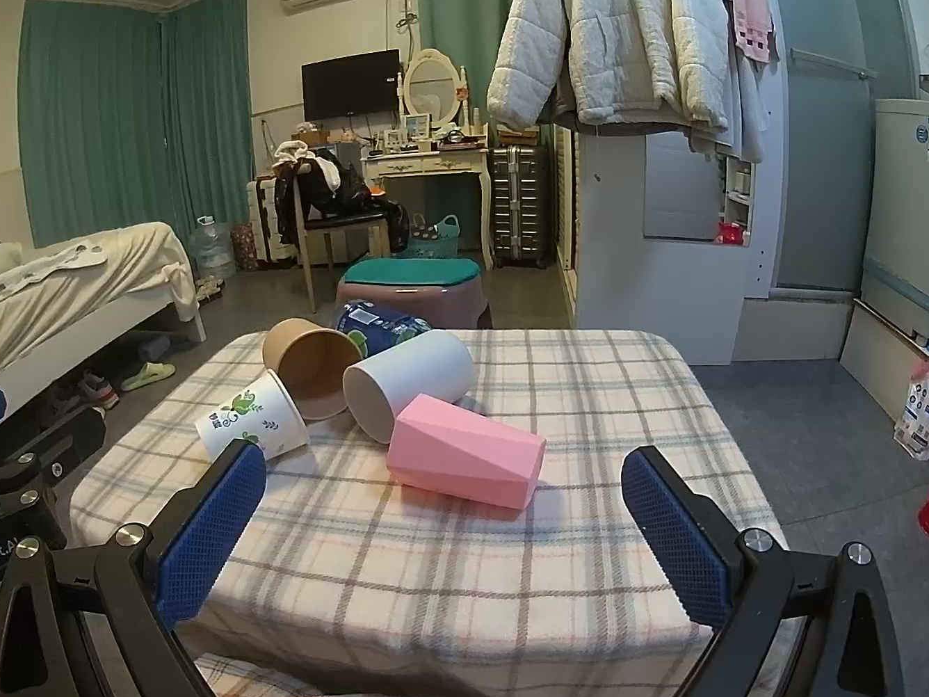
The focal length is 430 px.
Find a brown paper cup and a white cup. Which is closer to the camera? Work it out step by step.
Brown paper cup: at (308, 354), depth ~ 42.6 cm
White cup: at (432, 364), depth ~ 35.6 cm
Comparison: 35.6 < 42.6
Closer: white cup
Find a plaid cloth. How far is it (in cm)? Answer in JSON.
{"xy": [548, 615], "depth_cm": 19.1}
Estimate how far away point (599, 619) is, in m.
0.183
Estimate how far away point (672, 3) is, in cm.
76.9
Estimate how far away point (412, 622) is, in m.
0.195
